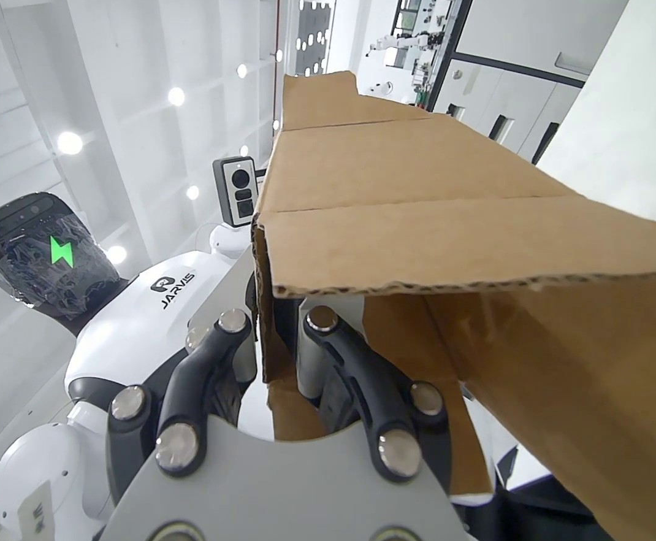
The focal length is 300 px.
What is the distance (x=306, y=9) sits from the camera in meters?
5.292

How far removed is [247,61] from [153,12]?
78.58 inches

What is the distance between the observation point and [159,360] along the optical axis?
0.363 metres

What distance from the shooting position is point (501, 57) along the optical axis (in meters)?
0.739

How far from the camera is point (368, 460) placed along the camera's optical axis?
0.059 metres

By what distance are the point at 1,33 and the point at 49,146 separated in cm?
111.7

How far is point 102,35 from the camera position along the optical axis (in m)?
2.694

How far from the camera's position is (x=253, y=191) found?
0.921ft

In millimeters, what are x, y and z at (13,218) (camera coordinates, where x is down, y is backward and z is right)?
(-80, -396, -502)

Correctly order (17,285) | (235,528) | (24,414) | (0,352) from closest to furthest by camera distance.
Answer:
1. (235,528)
2. (17,285)
3. (0,352)
4. (24,414)

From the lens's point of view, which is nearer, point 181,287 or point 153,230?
point 181,287

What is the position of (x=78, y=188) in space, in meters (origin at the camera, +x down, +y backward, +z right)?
(-0.965, -3.114, -3.006)

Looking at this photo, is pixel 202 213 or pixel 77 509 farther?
pixel 202 213

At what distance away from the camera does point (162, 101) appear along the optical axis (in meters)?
3.616

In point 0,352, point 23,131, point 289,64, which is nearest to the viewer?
point 23,131

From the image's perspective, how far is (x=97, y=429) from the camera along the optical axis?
1.143 ft

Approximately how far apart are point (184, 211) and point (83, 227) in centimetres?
449.3

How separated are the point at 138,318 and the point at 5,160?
3.787 m

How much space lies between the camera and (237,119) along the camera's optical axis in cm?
511.1

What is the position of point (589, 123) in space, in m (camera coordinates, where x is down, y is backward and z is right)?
(-0.230, -0.464, 0.414)

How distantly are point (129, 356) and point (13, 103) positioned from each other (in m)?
3.904

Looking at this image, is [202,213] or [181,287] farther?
[202,213]

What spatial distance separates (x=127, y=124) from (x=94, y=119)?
1.176ft
